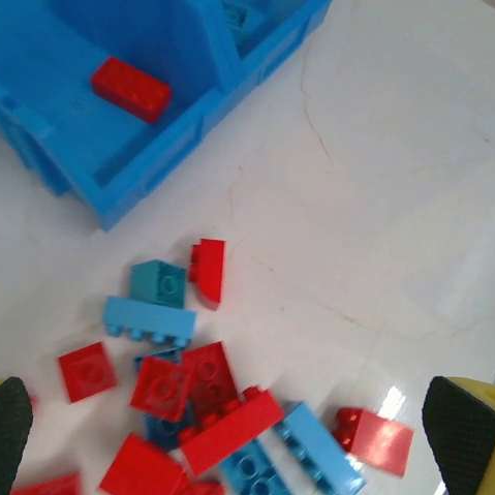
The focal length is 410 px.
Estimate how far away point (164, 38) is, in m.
0.320
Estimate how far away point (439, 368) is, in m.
0.323
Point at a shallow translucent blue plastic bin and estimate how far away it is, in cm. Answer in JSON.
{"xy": [19, 61], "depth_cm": 37.1}
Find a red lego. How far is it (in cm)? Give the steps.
Location: (379, 441)
Opposite edges: (363, 461), (380, 418)
Size in pixels = sqrt((380 - 363)^2 + (461 - 418)^2) = 46 px
Real size ≈ 3.0 cm
Distance = focal length * real size / size in pixels = 410 * 3.0 / 46 = 26.7 cm
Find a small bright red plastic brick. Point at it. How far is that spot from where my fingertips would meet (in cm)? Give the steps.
Where the fingertips would meet: at (225, 398), depth ≈ 9.4 cm
Small bright red plastic brick: at (161, 392), depth ≈ 25.3 cm
Forward = object depth - fingertip depth = 25.3 - 9.4 = 15.9 cm
Right of the fingertips ≈ -3.7 cm
Down from the fingertips ≈ 5.5 cm
Distance = sqrt(forward^2 + right^2 + down^2) = sqrt(15.9^2 + (-3.7)^2 + 5.5^2) = 17.2 cm
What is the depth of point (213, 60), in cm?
30.1
